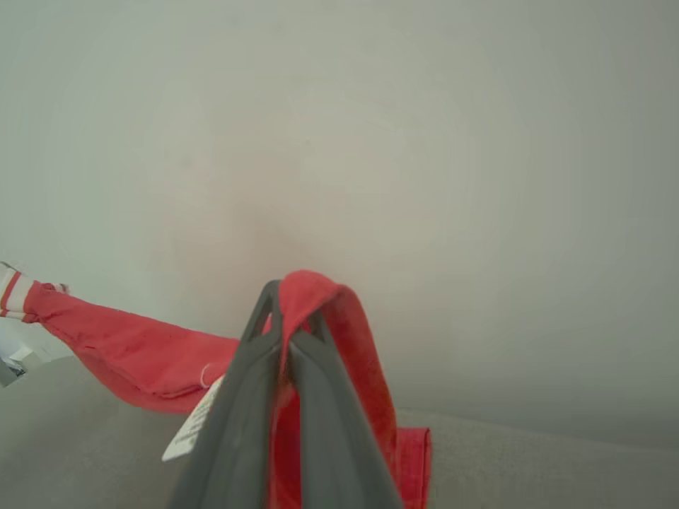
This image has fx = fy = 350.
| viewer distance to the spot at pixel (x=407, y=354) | 16.6 inches |
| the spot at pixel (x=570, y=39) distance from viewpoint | 10.5 inches |
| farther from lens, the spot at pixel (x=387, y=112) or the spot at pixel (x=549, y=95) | the spot at pixel (x=387, y=112) |
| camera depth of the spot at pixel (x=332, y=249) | 15.8 inches |
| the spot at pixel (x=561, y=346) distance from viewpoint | 14.0 inches |
